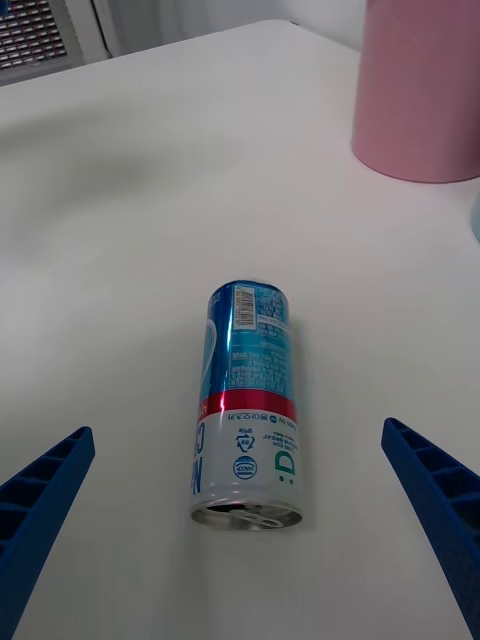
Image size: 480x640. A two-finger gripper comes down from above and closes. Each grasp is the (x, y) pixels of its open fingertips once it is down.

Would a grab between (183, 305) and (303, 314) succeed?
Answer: No

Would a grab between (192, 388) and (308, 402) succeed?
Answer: Yes

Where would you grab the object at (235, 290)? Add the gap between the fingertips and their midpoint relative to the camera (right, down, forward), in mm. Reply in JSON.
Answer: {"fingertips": [[184, 400], [313, 396]], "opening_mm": 73, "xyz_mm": [7, 43, 223]}

